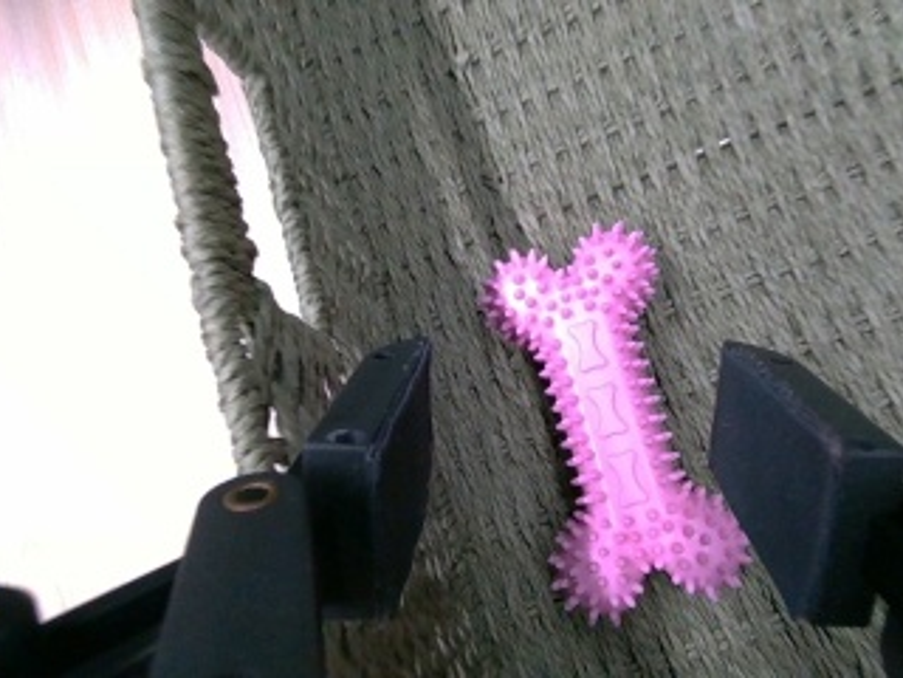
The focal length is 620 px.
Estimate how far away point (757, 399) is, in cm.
9.0
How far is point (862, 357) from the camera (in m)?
0.20
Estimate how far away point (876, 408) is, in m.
0.20
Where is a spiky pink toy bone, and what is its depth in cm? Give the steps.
Location: (608, 425)
Edges: (573, 258), (652, 571)
Apparent size = √((652 − 573)² + (571 − 258)²) = 323 px
Physical size ≈ 9.5 cm
Depth = focal length × physical size / apparent size = 620 × 9.5 / 323 = 18.2 cm
